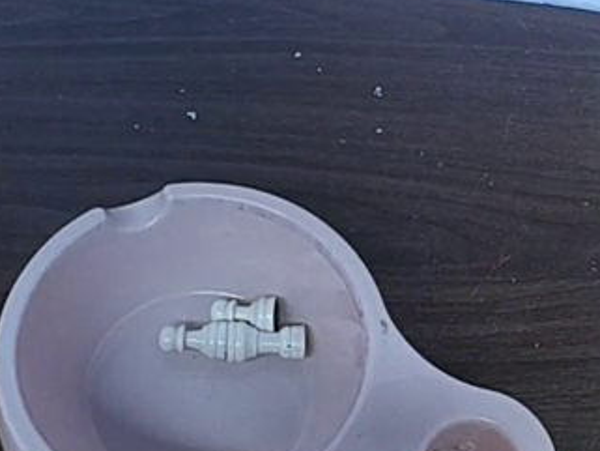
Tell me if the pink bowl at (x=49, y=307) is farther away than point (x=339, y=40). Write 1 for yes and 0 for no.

0

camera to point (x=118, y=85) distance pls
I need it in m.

Estimated at 0.368 m.

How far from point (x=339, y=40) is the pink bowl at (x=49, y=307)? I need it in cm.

My estimate is 27.0 cm.

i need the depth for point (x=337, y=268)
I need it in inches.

It's 9.1 in away.

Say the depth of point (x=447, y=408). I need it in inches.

The camera is 7.8 in from point (x=447, y=408).

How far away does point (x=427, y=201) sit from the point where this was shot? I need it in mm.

Roughly 323 mm.

